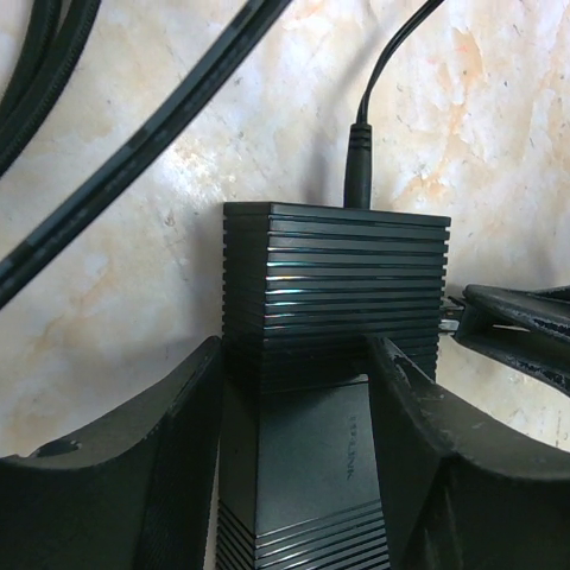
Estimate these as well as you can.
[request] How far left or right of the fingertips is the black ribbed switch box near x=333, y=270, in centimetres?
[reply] 0.9 cm to the right
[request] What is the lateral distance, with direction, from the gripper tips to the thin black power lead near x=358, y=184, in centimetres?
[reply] 1.8 cm to the right
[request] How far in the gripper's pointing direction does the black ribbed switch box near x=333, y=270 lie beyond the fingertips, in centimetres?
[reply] 1.1 cm
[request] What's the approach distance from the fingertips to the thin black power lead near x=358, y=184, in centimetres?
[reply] 4.3 cm
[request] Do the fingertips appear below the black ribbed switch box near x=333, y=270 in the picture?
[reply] yes
